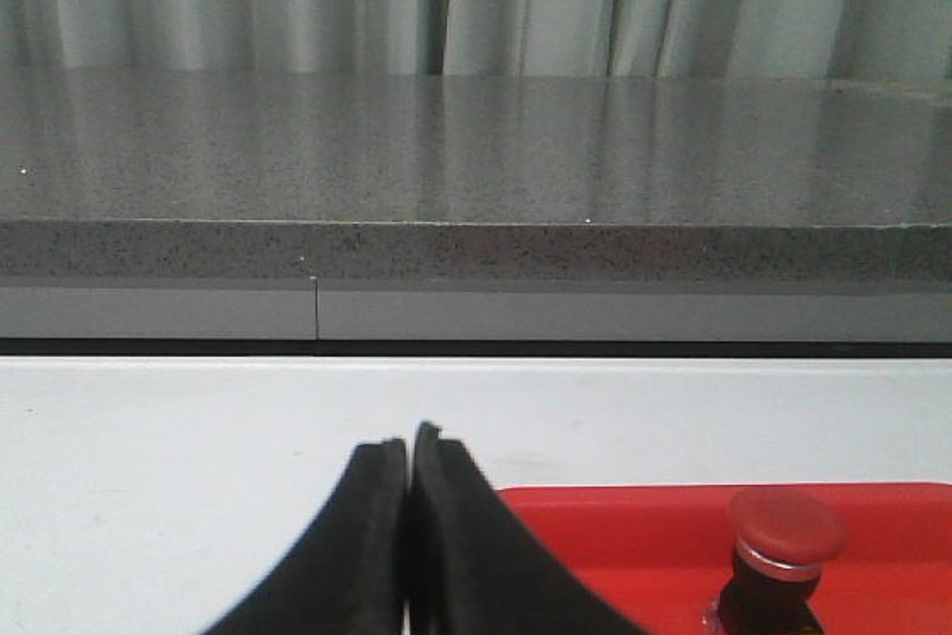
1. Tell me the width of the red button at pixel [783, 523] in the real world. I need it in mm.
37 millimetres
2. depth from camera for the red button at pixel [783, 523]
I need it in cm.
29.0 centimetres
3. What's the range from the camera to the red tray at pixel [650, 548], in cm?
37.9 centimetres
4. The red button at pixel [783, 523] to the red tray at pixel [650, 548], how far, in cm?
9.7 centimetres
